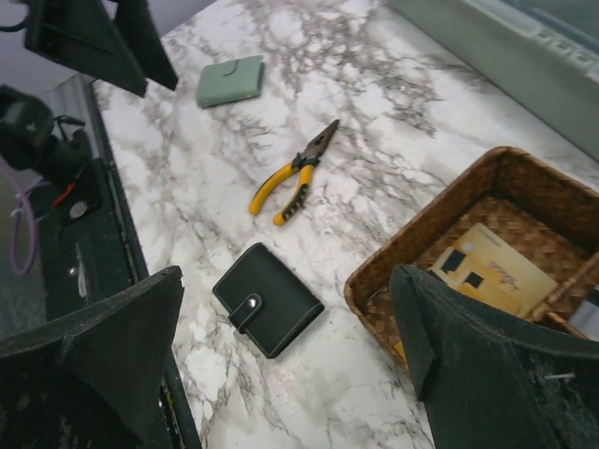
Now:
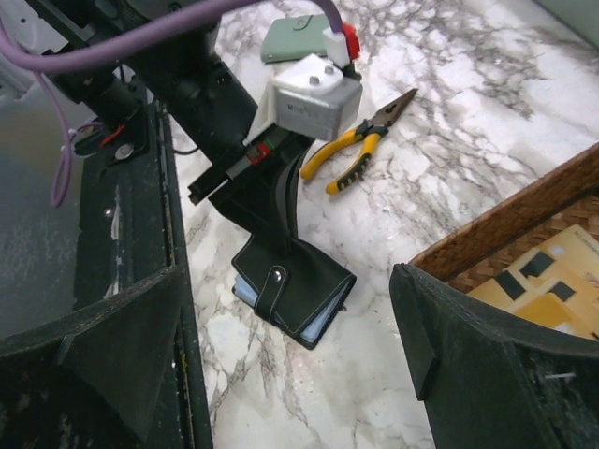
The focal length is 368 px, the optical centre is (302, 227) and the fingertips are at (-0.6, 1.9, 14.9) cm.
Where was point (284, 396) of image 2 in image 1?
[264, 411]
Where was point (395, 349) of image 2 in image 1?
[352, 352]
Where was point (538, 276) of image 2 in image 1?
[455, 270]
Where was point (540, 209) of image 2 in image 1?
[448, 214]
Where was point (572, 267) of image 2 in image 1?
[479, 258]
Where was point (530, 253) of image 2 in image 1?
[447, 252]
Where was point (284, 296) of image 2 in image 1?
[259, 320]
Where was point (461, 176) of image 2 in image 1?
[386, 193]
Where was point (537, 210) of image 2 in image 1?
[447, 216]
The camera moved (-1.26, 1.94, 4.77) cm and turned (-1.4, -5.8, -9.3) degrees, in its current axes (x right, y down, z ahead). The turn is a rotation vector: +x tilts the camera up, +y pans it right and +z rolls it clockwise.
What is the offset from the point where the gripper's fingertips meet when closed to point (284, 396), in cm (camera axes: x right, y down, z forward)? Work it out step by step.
In image 1: (264, 411)
Lens distortion: small, but the point shifts too little to triangulate reliably
Depth: about 30.1 cm
Right of the camera = (x - centre x) * depth / focal length = (284 - 302) * 30.1 / 368 = -1.5 cm
Down from the camera = (y - centre y) * depth / focal length = (396 - 227) * 30.1 / 368 = 13.8 cm
Offset = (right, down, depth) - fingertips = (-1.5, 13.8, 30.1) - (-0.6, 1.9, 14.9) = (-0.9, 11.9, 15.2) cm
Between the fingers? no
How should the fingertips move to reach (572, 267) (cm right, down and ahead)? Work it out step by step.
In image 1: (479, 258)
Lens distortion: small
Corrected for the turn = (479, 258) rotated by (1.4, 5.8, 9.3) degrees = (519, 283)
Shift in x = 519 - 572 = -53 px
Pixels from centre = 519 - 302 = 217 px
Depth = (focal length * move right - pixels from centre * move ahead) / shift = (368 * (-1.26) - 217 * 4.77) / (-53) = (-463.68 - 1035.09) / (-53) = -1498.77 / (-53) = 28.3 cm
Right of the camera: about 21.1 cm
Down from the camera: about 3.1 cm
Offset = (right, down, depth) - fingertips = (21.1, 3.1, 28.3) - (-0.6, 1.9, 14.9) = (21.7, 1.2, 13.4) cm
Between the fingers? no
